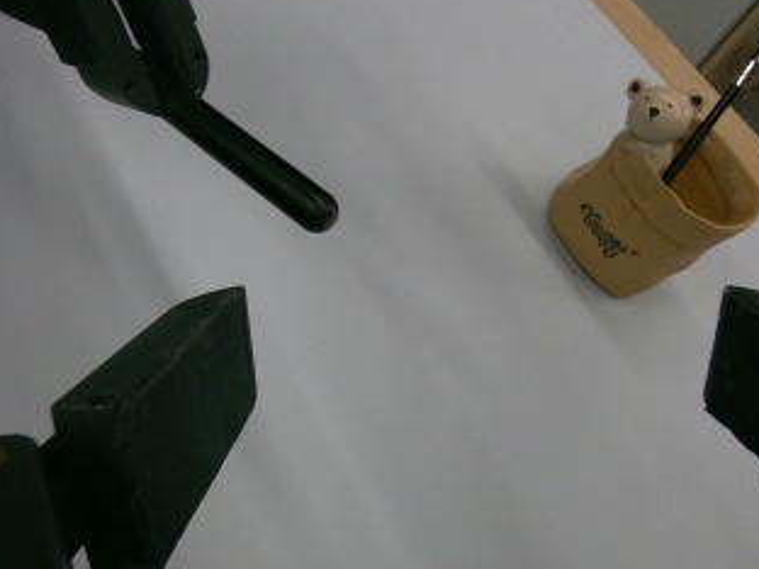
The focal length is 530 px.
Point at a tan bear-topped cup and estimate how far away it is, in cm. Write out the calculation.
Position in the image: (638, 227)
Opposite edges: (569, 254), (728, 150)
Span in pixels = √((728 - 569)² + (254 - 150)²) = 190 px
Physical span ≈ 9.8 cm
Depth = focal length × physical span / span in pixels = 530 × 9.8 / 190 = 27.3 cm
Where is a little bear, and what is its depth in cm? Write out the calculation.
Position in the image: (662, 108)
Opposite edges: (629, 104), (681, 134)
Span in pixels = √((681 - 629)² + (134 - 104)²) = 60 px
Physical span ≈ 2.7 cm
Depth = focal length × physical span / span in pixels = 530 × 2.7 / 60 = 23.9 cm
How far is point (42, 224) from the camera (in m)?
0.22
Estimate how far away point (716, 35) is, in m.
1.32
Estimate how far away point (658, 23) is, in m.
1.41
